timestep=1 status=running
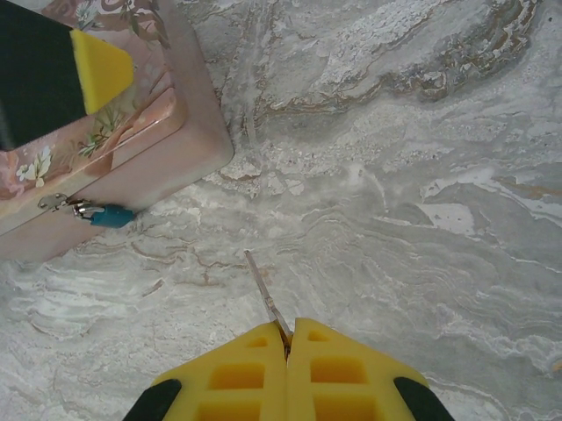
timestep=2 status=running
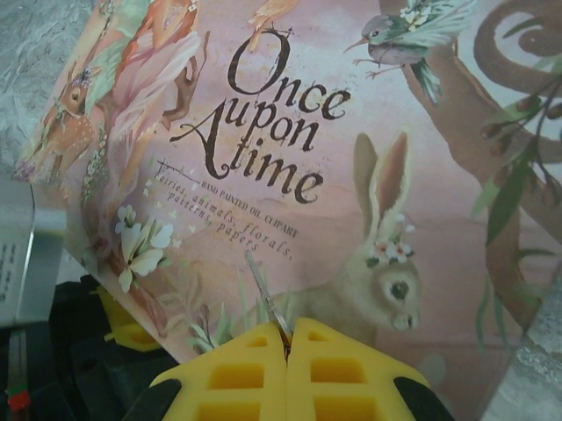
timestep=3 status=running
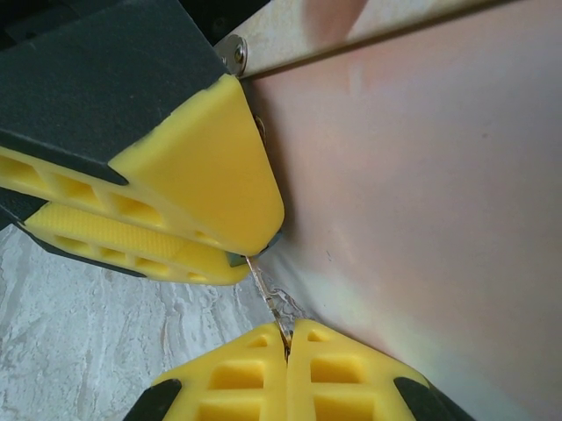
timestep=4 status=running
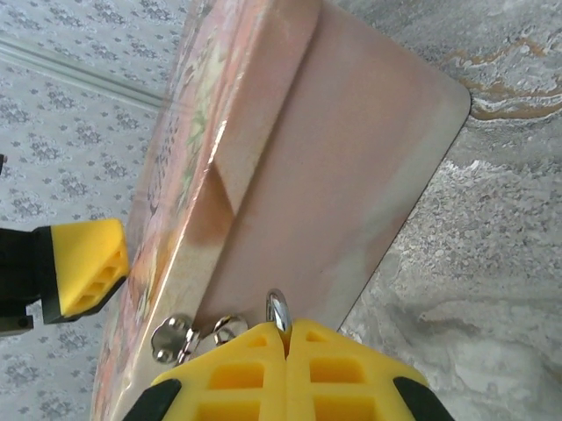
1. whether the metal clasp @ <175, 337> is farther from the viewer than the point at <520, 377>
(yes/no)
yes
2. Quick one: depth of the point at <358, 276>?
0.145 metres
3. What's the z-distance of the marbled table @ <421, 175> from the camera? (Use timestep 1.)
0.236 metres
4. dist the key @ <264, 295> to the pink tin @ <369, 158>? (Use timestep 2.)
0.053 metres
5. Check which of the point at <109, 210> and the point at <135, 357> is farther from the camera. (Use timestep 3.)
the point at <135, 357>
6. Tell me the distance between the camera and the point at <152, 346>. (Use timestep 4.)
0.124 metres
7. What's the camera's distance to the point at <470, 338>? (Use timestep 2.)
0.080 metres
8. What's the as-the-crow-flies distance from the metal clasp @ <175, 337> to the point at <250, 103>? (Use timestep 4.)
0.088 metres
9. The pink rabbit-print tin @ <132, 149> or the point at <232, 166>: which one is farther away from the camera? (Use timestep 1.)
the point at <232, 166>
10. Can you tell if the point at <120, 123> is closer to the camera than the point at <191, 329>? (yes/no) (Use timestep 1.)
yes
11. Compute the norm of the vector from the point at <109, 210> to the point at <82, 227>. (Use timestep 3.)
0.024 metres
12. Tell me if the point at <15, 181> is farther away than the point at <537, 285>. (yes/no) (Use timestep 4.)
yes
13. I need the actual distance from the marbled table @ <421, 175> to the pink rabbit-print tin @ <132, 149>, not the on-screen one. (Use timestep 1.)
0.198 metres
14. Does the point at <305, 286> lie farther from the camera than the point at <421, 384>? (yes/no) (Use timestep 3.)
yes
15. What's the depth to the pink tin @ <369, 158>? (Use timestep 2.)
0.102 metres
